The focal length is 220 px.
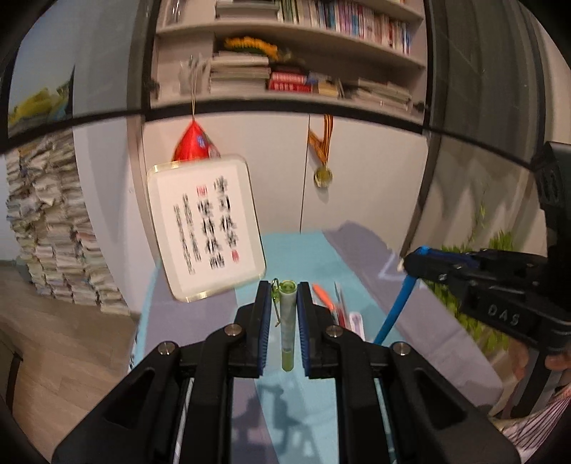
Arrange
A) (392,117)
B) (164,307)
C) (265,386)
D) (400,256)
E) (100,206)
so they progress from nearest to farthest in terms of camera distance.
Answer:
1. (265,386)
2. (164,307)
3. (100,206)
4. (392,117)
5. (400,256)

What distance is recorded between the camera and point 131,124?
452 millimetres

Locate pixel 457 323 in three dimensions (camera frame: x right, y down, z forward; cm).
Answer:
(34.9, 18.4, 31.7)

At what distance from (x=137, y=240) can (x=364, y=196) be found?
833mm

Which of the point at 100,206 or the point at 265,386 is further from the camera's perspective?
the point at 100,206

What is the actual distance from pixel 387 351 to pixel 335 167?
701 mm

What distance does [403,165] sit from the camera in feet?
2.458

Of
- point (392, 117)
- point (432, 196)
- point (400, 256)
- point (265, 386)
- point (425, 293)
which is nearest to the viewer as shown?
point (265, 386)

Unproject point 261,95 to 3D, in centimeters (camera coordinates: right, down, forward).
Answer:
(-7.6, -40.5, 55.1)

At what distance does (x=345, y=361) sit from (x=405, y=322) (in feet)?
1.186

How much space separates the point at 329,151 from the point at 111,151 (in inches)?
27.01

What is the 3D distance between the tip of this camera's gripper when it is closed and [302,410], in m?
0.208

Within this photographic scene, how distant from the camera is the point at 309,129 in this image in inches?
24.45

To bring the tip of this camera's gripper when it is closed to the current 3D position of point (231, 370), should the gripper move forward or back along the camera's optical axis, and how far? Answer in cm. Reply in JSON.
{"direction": "back", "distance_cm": 6.6}

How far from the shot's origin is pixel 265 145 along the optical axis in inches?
24.45

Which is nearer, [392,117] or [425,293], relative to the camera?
[425,293]

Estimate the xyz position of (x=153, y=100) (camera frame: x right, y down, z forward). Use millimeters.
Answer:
(-416, -412, 496)

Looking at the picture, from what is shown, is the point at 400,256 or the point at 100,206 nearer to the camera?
the point at 100,206

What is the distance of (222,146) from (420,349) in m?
0.688

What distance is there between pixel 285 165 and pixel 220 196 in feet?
1.127

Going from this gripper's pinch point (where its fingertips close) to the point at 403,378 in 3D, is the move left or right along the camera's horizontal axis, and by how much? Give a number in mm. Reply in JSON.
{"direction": "right", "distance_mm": 37}

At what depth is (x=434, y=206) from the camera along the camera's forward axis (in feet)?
2.719

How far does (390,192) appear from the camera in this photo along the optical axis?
31.54 inches

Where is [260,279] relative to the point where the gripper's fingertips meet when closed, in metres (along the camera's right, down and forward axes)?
(-0.051, 0.057, 0.296)

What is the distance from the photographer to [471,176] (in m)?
0.598

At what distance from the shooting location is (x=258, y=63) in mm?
531

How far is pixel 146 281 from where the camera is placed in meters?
0.705
